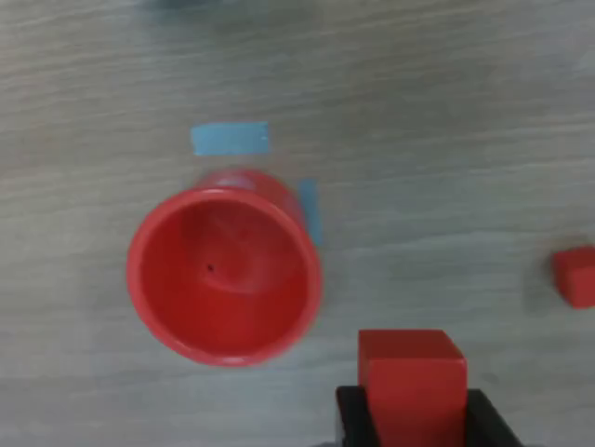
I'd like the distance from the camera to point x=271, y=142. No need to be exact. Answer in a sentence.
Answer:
It's roughly 327mm from the lens.
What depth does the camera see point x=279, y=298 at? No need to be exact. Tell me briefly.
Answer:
Estimated at 326mm.
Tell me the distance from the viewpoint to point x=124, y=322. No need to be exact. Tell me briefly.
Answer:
Roughly 370mm.
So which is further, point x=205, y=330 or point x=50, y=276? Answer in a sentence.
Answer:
I'd go with point x=50, y=276.
